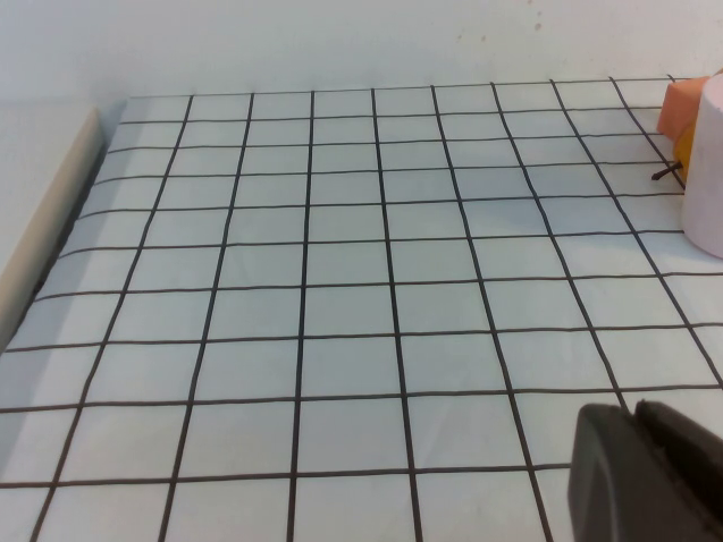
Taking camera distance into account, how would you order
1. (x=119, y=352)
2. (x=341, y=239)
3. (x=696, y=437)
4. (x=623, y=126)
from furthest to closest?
(x=623, y=126), (x=341, y=239), (x=119, y=352), (x=696, y=437)

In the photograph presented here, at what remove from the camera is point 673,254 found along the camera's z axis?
0.409 meters

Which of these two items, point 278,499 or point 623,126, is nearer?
point 278,499

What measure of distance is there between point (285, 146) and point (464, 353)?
242 millimetres

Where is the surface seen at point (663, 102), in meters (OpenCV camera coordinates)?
(0.244, -0.136, 0.563)

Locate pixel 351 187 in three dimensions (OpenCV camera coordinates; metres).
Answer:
(-0.007, -0.057, 0.474)

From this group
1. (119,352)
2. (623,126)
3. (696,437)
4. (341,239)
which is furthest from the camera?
(623,126)

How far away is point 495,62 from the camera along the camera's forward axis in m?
0.585

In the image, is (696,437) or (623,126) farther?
(623,126)

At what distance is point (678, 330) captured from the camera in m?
0.359

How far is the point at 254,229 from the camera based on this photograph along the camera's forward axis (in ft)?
1.432

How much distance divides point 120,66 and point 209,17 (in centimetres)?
8.6

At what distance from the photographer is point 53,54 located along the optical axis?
0.559 meters

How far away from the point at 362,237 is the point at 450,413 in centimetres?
14.5

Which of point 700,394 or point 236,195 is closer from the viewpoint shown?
point 700,394

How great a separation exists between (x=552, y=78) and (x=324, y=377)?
0.384 metres

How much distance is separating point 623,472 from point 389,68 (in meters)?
0.535

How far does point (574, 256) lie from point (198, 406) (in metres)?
0.231

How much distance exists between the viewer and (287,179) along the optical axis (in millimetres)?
483

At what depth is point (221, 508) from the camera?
0.932 feet

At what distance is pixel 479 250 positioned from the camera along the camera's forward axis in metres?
0.416

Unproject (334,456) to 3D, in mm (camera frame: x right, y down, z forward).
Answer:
(-12, 81, 302)

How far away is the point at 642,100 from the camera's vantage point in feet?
1.859
